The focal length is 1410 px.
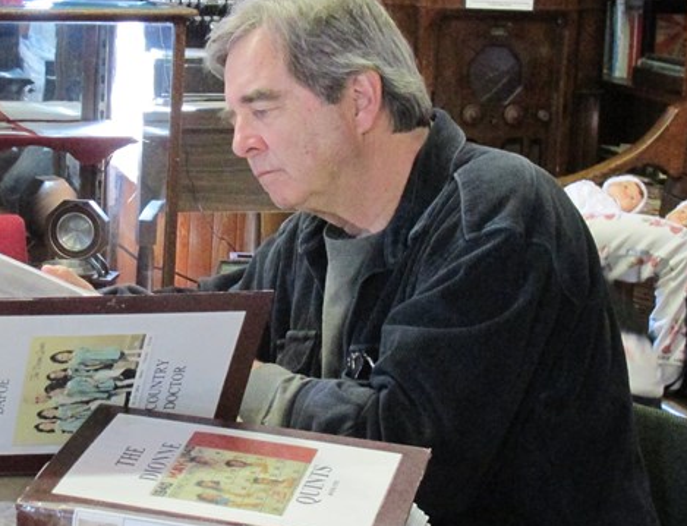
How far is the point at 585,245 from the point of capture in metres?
1.60

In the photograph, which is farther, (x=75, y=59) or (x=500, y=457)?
(x=75, y=59)

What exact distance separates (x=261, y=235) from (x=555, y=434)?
8.07 ft

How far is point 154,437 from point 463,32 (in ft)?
9.13

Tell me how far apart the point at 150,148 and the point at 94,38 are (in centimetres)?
29

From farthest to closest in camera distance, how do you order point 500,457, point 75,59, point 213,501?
point 75,59
point 500,457
point 213,501

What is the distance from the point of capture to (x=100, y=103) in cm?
336

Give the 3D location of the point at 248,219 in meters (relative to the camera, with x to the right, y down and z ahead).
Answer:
(-0.27, -0.12, 3.98)

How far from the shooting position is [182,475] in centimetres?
121

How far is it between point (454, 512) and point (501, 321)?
224mm

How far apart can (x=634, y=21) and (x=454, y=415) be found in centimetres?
289

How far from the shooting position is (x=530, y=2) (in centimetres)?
388

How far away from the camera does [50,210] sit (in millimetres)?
3318

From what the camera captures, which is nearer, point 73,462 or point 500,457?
point 73,462

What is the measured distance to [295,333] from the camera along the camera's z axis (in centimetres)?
180

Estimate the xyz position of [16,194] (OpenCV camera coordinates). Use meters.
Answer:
(-0.77, -0.16, 3.34)

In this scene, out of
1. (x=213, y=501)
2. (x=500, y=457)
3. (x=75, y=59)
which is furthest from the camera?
(x=75, y=59)

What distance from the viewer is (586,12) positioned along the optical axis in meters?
3.99

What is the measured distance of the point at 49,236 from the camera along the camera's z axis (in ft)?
10.9

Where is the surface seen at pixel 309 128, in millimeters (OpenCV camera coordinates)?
(-39, -156, 1638)

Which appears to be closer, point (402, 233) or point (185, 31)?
point (402, 233)

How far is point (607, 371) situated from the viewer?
1.59 meters

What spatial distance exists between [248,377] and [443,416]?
219mm
